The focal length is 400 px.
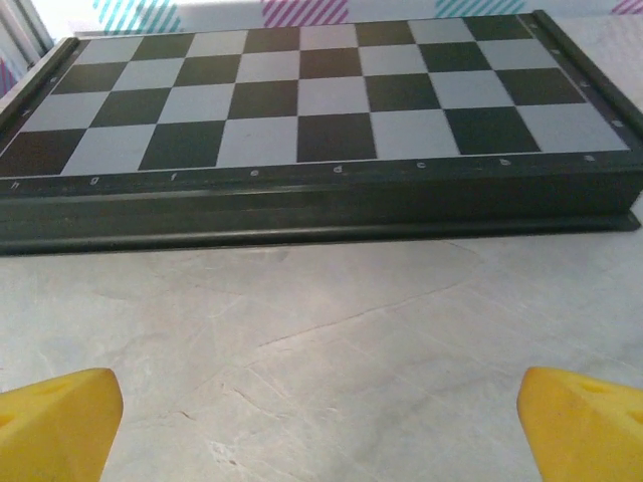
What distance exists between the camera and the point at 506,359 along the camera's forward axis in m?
0.17

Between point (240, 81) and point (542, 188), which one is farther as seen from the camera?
point (240, 81)

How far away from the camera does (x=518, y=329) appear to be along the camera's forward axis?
0.17 meters

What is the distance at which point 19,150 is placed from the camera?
0.21 metres

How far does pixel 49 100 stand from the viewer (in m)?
0.24

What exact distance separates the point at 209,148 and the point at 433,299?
13.5cm

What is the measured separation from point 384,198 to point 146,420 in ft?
0.46

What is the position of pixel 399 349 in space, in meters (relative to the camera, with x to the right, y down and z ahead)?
(0.036, 0.047, 0.172)

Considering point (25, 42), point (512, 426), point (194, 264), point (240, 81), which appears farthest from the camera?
point (25, 42)

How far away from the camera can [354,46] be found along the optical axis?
26.8 centimetres

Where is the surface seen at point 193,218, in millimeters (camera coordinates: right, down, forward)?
(-61, -12, 196)

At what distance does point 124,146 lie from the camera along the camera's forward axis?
20.9 centimetres

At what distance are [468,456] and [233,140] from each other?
0.582ft

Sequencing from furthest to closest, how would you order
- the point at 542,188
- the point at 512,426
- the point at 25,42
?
the point at 25,42, the point at 542,188, the point at 512,426

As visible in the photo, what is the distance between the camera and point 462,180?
0.593 feet

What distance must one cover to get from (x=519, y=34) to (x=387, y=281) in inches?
8.14

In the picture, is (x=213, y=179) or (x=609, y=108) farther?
(x=609, y=108)

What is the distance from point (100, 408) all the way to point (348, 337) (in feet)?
0.36

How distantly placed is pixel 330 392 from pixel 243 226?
91mm

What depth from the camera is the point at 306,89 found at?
236 millimetres

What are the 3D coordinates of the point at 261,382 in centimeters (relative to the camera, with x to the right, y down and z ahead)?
(-2.3, 5.9, 16.6)

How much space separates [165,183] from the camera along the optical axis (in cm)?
18.8

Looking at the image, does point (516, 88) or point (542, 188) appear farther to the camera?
point (516, 88)
